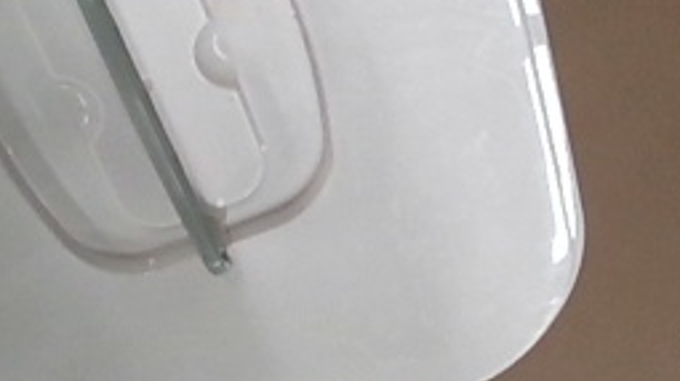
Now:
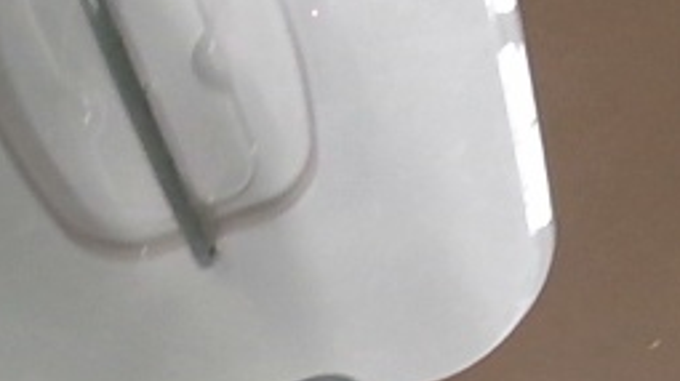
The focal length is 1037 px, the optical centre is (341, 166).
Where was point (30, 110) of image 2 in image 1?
[24, 113]
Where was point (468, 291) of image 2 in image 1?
[496, 291]
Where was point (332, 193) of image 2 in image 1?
[348, 191]
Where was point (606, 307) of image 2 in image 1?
[634, 310]
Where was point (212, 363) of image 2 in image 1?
[227, 379]
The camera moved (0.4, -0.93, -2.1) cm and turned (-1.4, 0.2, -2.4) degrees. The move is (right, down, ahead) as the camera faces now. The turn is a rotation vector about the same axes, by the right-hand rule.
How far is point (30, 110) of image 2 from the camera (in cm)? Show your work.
Match in image 1: (24, 113)
Lens distortion: small
With the camera's turn undone = (24, 113) rotated by (1.4, -0.2, 2.4) degrees = (23, 74)
Parallax in y = 74 - 110 = -36 px
Pixels from centre = 74 - 166 = -92 px
Depth = (focal length * move down - pixels from centre * move ahead) / parallax = (1037 * (-0.93) - (-92) * (-2.1)) / (-36) = (-964.41 - 193.2) / (-36) = -1157.61 / (-36) = 32.2 cm
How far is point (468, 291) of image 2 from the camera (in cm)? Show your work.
Match in image 1: (496, 291)
Lens distortion: small
With the camera's turn undone = (496, 291) rotated by (1.4, -0.2, 2.4) degrees = (487, 272)
Parallax in x = 487 - 468 = 19 px
Pixels from centre = 487 - 341 = 146 px
Depth = (focal length * move right - pixels from centre * move ahead) / parallax = (1037 * 0.4 - 146 * (-2.1)) / 19 = (414.8 - (-306.6)) / 19 = 721.4 / 19 = 38.0 cm
